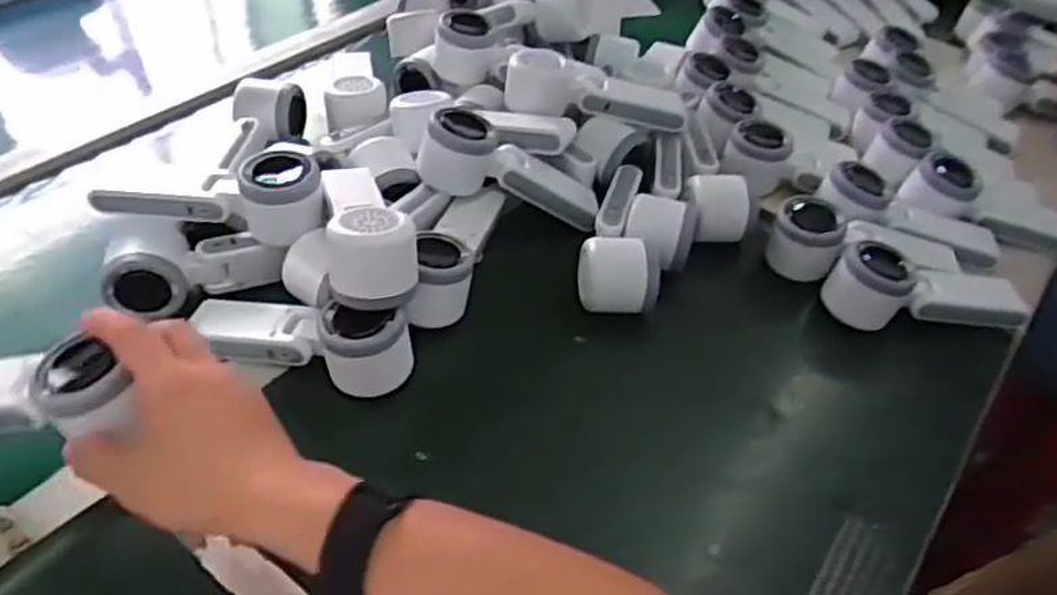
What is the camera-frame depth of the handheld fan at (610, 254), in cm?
67.2
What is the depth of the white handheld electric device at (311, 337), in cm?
56.1
